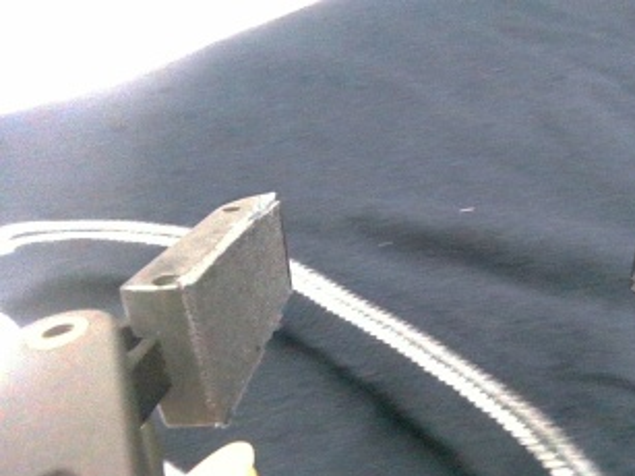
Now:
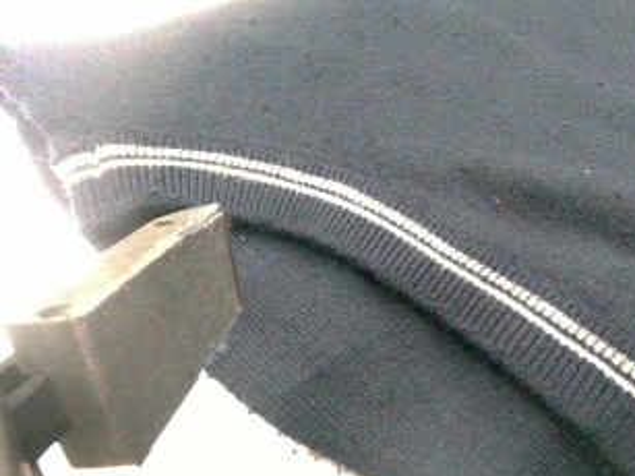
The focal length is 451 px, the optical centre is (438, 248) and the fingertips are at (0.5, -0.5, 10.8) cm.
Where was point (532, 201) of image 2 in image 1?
[416, 241]
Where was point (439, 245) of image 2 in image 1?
[324, 291]
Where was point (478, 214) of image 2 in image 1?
[367, 257]
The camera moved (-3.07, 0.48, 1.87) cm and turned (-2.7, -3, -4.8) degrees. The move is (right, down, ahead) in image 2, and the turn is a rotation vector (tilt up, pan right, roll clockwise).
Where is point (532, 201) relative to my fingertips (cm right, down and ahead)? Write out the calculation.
In image 1: (416, 241)
Lens distortion: small
Corrected for the turn = (416, 241) rotated by (2.7, 3, 4.8) degrees = (441, 219)
Shift in x = 441 - 532 = -91 px
Pixels from centre = 441 - 438 = 3 px
Depth = (focal length * move right - pixels from centre * move ahead) / shift = (451 * (-3.07) - 3 * 1.87) / (-91) = (-1384.57 - 5.61) / (-91) = -1390.18 / (-91) = 15.3 cm
Right of the camera = (x - centre x) * depth / focal length = (532 - 438) * 15.3 / 451 = 3.2 cm
Down from the camera = (y - centre y) * depth / focal length = (201 - 248) * 15.3 / 451 = -1.6 cm
Offset = (right, down, depth) - fingertips = (3.2, -1.6, 15.3) - (0.5, -0.5, 10.8) = (2.7, -1.1, 4.5) cm
Would the fingertips close on that exact spot? no
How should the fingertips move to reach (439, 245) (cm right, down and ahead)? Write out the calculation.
In image 1: (324, 291)
Lens distortion: small
Corrected for the turn = (324, 291) rotated by (2.7, 3, 4.8) degrees = (347, 261)
Shift in x = 347 - 439 = -92 px
Pixels from centre = 347 - 438 = -91 px
Depth = (focal length * move right - pixels from centre * move ahead) / shift = (451 * (-3.07) - (-91) * 1.87) / (-92) = (-1384.57 - (-170.17)) / (-92) = -1214.4 / (-92) = 13.2 cm
Right of the camera = (x - centre x) * depth / focal length = (439 - 438) * 13.2 / 451 = 0.0 cm
Down from the camera = (y - centre y) * depth / focal length = (245 - 248) * 13.2 / 451 = -0.1 cm
Offset = (right, down, depth) - fingertips = (0.0, -0.1, 13.2) - (0.5, -0.5, 10.8) = (-0.5, 0.4, 2.4) cm
Would the fingertips close on that exact spot? no
